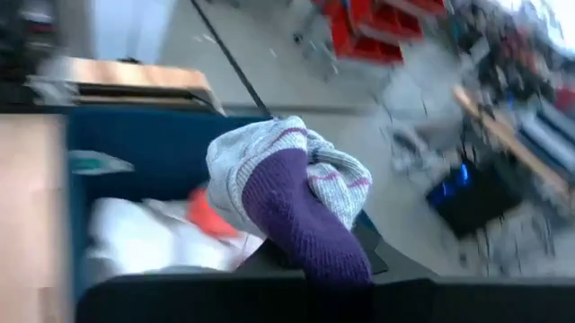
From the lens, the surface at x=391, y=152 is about 107 inches away.
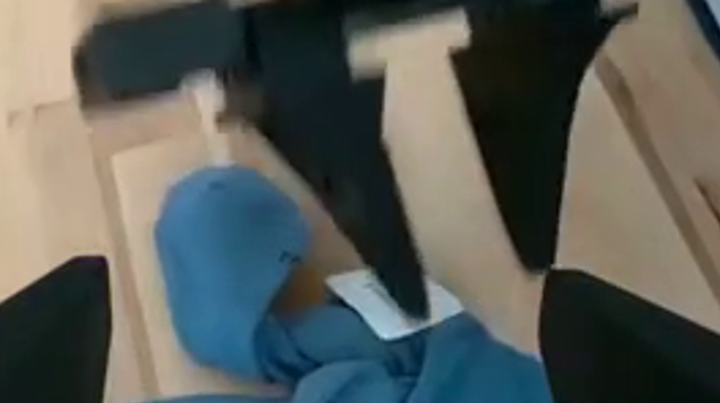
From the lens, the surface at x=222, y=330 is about 13 inches away.
